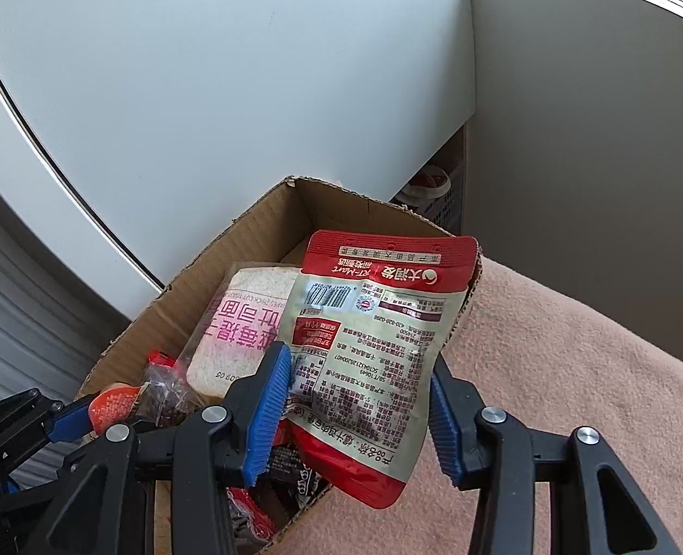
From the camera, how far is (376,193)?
457 mm

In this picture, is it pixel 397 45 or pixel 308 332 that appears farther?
pixel 397 45

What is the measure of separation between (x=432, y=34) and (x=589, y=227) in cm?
51.3

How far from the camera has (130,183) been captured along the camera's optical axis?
0.207 metres

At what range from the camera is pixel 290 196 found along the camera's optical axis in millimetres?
263

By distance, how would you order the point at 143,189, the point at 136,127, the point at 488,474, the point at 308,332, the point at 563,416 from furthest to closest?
1. the point at 143,189
2. the point at 136,127
3. the point at 563,416
4. the point at 308,332
5. the point at 488,474

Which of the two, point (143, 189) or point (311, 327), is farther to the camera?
point (143, 189)

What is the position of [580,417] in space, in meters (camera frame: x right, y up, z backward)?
(0.150, -0.091, -0.158)

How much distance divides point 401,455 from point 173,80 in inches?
10.51

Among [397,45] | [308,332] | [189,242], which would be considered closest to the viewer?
[308,332]

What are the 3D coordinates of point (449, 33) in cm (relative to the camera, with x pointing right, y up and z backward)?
(16.7, 38.1, -39.9)

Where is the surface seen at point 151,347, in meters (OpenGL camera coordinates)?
(-0.145, -0.054, -0.223)

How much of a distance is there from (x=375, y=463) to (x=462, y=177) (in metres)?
0.732

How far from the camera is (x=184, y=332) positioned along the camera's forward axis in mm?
242

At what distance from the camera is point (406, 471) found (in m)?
0.096

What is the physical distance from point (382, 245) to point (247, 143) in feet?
0.656

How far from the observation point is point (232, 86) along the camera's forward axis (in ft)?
0.762

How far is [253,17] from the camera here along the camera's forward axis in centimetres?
20.8

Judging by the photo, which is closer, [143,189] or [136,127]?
[136,127]

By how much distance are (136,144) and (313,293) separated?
183mm

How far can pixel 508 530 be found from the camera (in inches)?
1.62

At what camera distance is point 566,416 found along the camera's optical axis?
0.531 feet
